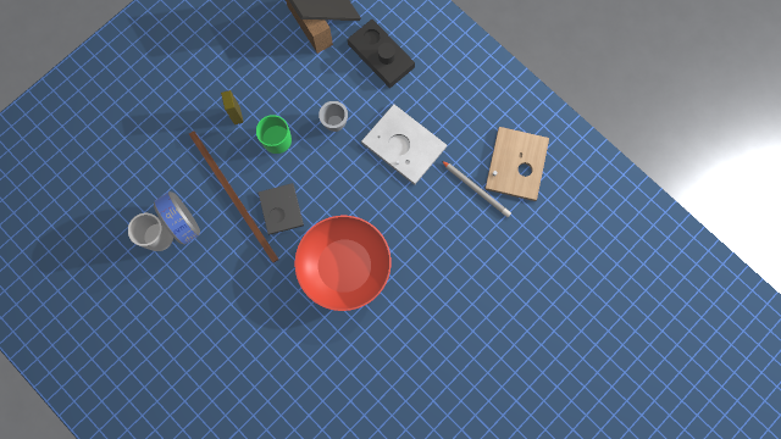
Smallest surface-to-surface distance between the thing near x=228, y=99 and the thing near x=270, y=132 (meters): 0.040 m
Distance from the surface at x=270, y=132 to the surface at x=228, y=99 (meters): 0.093 m
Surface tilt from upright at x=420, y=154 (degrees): 90°
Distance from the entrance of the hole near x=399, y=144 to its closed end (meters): 0.006 m
